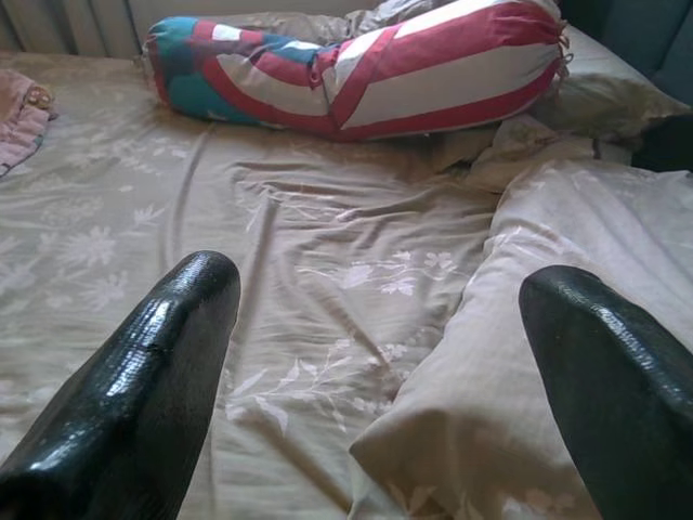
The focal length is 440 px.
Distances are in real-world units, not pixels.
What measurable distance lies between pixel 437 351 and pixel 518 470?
0.445 ft

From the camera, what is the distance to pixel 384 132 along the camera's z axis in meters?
0.879

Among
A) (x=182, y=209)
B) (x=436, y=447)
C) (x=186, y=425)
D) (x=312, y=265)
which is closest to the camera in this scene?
(x=186, y=425)

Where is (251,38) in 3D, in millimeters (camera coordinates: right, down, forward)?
(-204, -477, 926)

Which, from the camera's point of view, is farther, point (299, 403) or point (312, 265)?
point (312, 265)

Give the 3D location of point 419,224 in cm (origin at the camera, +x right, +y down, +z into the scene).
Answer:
(12.1, -6.0, 72.6)

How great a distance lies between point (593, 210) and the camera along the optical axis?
57.2 centimetres

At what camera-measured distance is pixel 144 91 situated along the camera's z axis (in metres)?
1.122

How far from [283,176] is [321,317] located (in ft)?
1.202

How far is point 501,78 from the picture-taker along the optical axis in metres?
0.716

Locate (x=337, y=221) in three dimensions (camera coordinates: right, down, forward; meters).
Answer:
(-0.016, -0.065, 0.721)

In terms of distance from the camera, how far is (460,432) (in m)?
0.337

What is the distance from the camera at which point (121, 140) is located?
2.957 feet

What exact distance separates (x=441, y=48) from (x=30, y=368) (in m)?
0.741

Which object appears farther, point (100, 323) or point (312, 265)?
point (312, 265)

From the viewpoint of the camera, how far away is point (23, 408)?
422 millimetres

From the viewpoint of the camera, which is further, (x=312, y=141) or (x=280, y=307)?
(x=312, y=141)

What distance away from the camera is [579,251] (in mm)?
485

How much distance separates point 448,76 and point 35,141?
0.807 m

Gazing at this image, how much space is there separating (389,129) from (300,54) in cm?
24.4

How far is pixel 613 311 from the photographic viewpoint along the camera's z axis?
7.3cm

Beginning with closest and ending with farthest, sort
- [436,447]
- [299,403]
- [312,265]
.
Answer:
[436,447] → [299,403] → [312,265]

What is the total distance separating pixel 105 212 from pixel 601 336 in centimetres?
77.1
